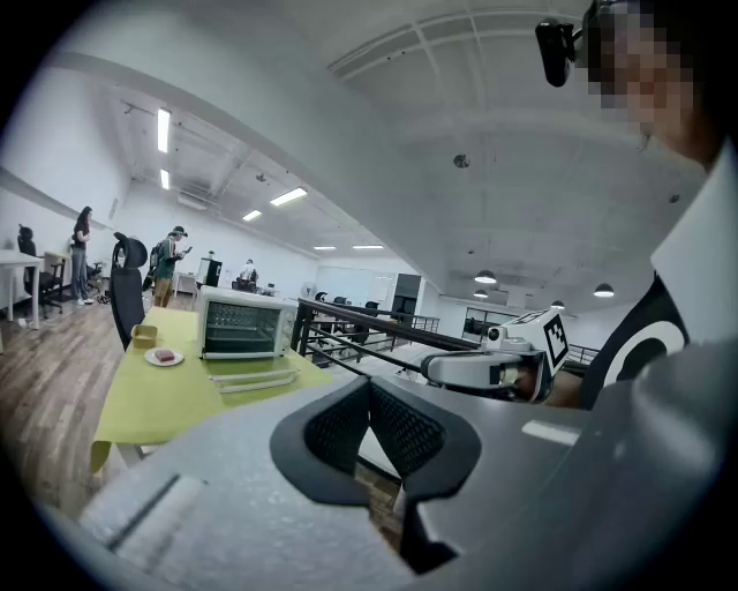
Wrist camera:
The oven at pixel 243,327 is at a depth of 67.2 cm.
Pixel 416,333 is at a depth of 97.7 cm.
Pixel 382,207 is at a depth of 218.0 cm.
Pixel 438,359 is at a depth of 16.9 cm.
Pixel 403,428 is at a depth of 7.7 cm.
